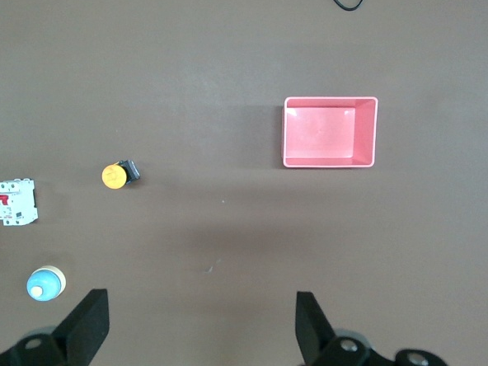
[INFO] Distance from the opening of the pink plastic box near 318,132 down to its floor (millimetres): 63
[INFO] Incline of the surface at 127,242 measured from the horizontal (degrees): 0
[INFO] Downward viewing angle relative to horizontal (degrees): 81
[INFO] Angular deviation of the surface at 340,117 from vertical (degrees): 89
